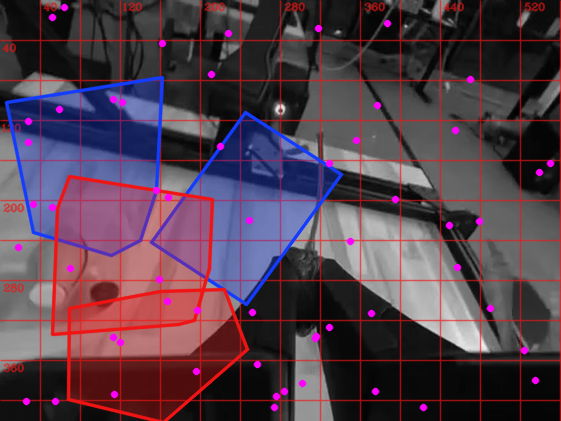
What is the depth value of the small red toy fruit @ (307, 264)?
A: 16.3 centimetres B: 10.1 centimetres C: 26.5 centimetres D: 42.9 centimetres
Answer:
B
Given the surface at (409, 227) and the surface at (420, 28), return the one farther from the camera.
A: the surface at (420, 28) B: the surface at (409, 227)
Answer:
A
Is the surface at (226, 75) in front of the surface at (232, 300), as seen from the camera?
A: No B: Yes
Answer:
A
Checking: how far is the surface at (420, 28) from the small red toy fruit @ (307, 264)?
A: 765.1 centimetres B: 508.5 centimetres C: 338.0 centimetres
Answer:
B
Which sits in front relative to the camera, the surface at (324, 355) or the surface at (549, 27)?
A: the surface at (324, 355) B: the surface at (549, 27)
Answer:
A
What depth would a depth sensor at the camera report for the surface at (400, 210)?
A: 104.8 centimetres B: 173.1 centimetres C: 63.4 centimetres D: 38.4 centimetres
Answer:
C
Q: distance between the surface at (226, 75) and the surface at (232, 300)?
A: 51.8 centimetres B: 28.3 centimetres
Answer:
B
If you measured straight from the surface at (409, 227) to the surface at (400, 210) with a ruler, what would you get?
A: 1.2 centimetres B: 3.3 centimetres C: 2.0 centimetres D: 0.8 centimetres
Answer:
B
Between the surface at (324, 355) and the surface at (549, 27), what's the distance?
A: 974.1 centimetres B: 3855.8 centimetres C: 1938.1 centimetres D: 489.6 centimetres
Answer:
D
